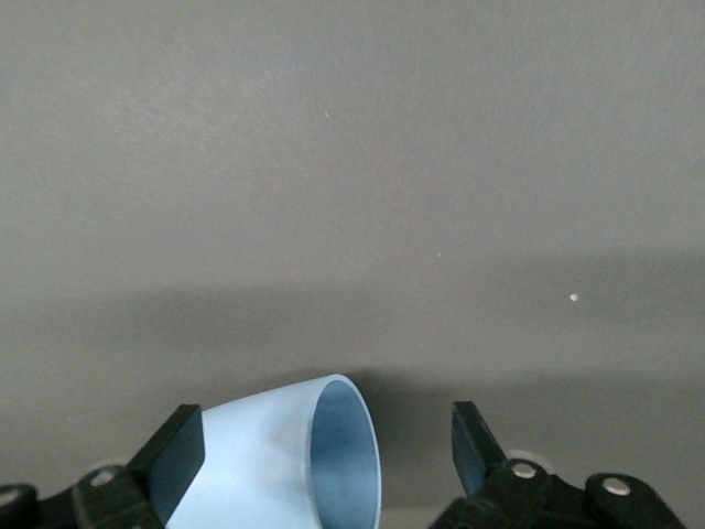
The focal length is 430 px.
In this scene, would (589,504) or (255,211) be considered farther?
(255,211)

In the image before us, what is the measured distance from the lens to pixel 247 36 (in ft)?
0.668

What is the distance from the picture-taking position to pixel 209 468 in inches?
6.65

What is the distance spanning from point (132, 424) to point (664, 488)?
0.292 m

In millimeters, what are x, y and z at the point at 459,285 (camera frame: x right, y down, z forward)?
(50, 8, 207)

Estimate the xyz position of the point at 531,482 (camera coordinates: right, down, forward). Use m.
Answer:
(0.042, 0.051, 0.101)

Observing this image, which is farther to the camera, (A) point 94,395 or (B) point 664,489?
(A) point 94,395

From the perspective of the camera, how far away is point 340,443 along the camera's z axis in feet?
0.707

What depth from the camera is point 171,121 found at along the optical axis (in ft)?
0.717

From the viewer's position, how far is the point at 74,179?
235mm

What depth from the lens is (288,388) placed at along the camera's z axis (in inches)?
7.71

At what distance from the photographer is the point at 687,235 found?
0.606 ft

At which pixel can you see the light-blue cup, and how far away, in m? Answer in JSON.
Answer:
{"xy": [292, 459], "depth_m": 0.159}

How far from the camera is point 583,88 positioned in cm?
18.2

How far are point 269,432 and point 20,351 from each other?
20.0 cm

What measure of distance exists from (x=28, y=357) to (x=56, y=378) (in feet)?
0.074

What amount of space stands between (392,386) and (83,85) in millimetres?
227

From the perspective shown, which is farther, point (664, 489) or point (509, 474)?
point (664, 489)
